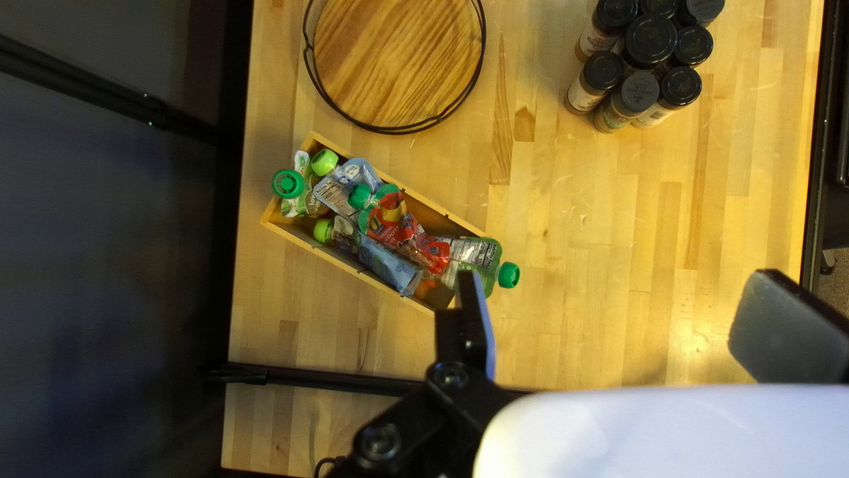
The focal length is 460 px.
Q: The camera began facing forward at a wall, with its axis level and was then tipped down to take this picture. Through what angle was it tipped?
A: 85 deg
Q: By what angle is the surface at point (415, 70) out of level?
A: 1 deg
